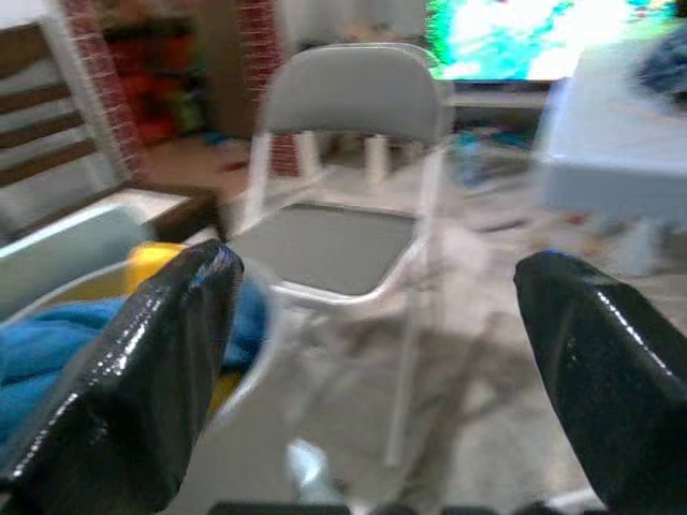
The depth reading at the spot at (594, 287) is 76 mm.
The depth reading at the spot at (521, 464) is 907 mm.
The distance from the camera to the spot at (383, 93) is 922 mm.
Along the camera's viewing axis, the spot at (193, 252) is 89 mm out.
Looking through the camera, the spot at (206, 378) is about 84 mm away.
